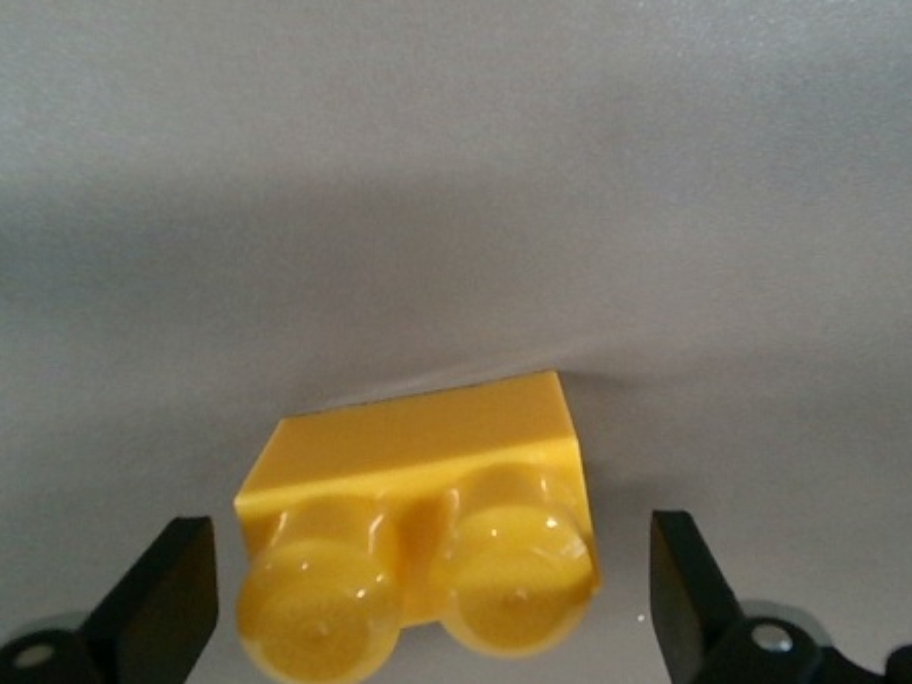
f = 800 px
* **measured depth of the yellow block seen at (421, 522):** 6 inches
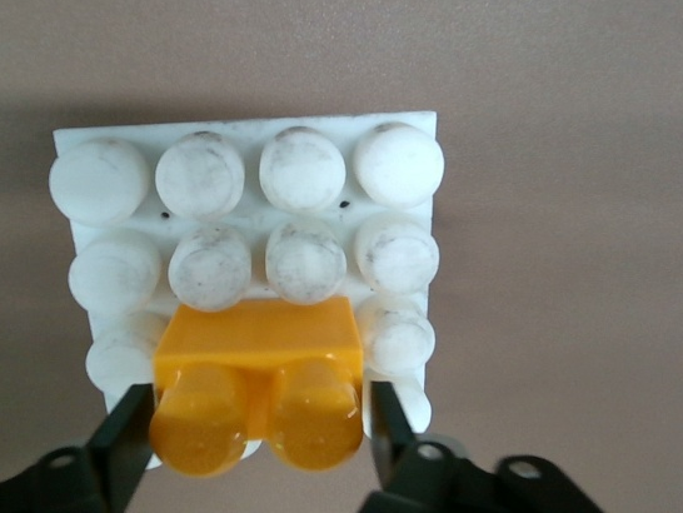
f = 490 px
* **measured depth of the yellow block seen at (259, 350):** 5 inches
